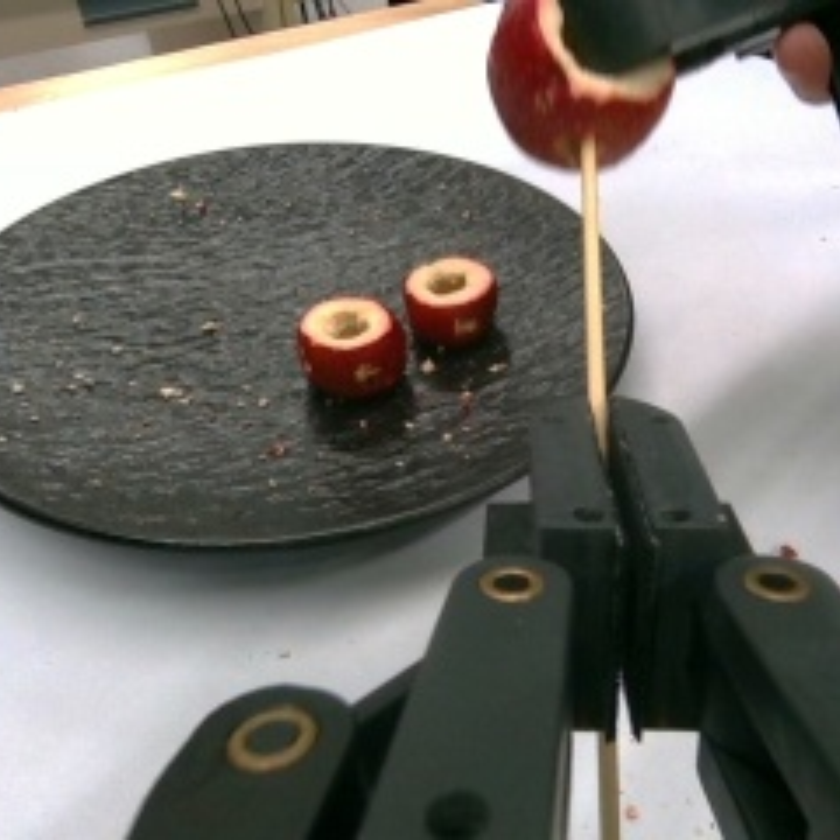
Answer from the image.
Q1. For a person standing where the camera is and facing the same way, which hand, right or left, is nearer to the round black textured plate at column 117, row 404?
A1. left

Q2. Would tapping the round black textured plate at column 117, row 404 from the left move it closer to the middle of the image?
A2. yes

